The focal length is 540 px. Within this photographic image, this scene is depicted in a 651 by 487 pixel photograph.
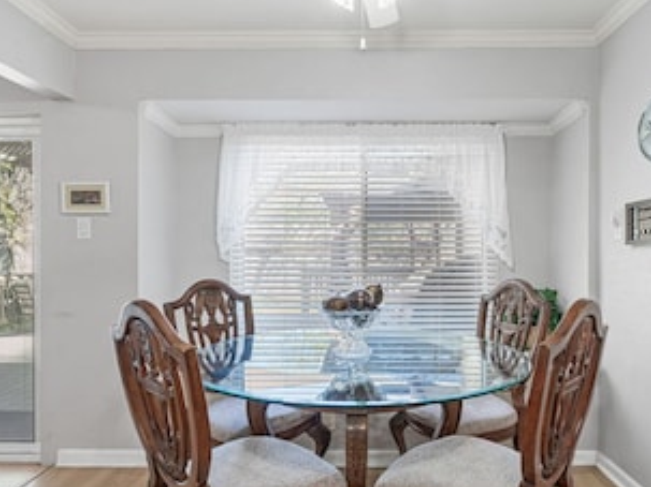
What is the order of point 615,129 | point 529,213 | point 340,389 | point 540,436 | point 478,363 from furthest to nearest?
point 529,213
point 615,129
point 478,363
point 340,389
point 540,436

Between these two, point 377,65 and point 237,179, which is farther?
point 237,179

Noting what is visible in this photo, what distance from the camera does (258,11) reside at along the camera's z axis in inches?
109

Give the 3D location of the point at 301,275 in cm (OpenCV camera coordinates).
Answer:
(-13, 21, 352)

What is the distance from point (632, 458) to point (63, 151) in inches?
133

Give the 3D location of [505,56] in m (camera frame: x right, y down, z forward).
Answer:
(1.01, -1.03, 2.94)

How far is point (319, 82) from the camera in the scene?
3004mm

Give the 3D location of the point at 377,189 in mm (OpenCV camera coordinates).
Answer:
(348, -339, 3456)

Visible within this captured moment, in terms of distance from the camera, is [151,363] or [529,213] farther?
[529,213]

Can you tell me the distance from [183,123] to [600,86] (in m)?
2.50

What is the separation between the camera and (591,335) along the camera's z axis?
5.10 feet

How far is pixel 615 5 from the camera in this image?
2.57m

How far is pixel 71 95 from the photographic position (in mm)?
3140

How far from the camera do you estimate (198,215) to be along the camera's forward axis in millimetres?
3611

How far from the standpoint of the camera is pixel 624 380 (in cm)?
264

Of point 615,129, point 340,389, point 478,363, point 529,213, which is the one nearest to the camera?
point 340,389

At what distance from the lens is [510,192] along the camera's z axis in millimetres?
3424

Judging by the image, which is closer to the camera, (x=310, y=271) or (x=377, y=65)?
(x=377, y=65)

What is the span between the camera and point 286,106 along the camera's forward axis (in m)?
3.15

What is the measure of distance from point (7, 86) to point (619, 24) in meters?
3.30

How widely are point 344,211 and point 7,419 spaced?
2.35 meters

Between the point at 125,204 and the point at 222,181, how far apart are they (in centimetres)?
62

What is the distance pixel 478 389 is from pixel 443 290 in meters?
1.75
